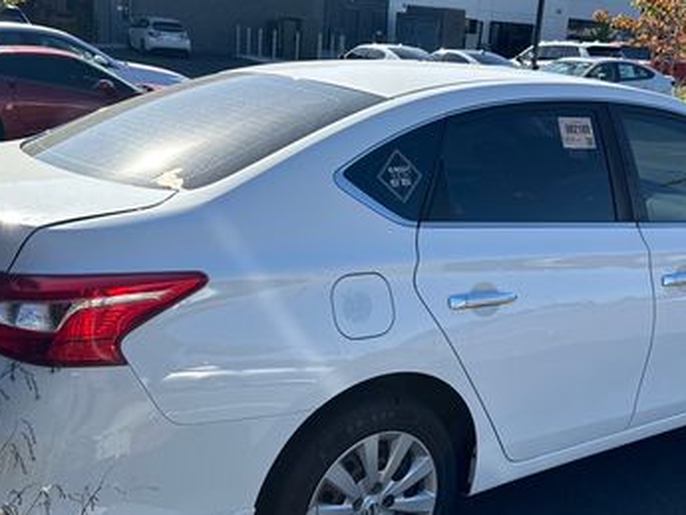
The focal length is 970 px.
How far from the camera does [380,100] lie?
10.5 ft

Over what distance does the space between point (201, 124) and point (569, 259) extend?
1.34 meters

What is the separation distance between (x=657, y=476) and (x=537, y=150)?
1734 mm

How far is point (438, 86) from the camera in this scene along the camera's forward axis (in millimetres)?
3344

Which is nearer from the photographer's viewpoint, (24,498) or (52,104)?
(24,498)

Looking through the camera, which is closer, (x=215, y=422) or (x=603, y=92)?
(x=215, y=422)

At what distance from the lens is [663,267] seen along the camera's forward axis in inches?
142

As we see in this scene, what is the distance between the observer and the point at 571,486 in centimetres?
413

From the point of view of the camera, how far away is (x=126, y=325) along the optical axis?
2.50 meters

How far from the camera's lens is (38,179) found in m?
3.11

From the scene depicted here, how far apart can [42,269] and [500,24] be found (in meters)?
51.8

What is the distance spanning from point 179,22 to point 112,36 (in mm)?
2865

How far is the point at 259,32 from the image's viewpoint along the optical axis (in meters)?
44.0

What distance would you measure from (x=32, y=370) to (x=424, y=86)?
1.62m

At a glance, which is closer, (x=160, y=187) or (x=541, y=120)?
(x=160, y=187)

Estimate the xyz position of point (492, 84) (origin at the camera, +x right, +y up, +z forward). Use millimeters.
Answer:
(532, 615, 3425)

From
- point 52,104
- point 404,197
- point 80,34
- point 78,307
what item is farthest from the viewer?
point 80,34

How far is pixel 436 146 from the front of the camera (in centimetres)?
316

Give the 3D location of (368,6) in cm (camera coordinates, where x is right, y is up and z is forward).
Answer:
(130, 1217, 4737)

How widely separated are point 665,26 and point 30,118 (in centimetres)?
1521

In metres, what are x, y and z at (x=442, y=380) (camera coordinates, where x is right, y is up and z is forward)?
(0.31, -0.39, 3.03)

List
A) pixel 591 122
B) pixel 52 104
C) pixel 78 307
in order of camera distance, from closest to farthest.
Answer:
pixel 78 307 → pixel 591 122 → pixel 52 104

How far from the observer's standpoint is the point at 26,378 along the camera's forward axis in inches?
98.0
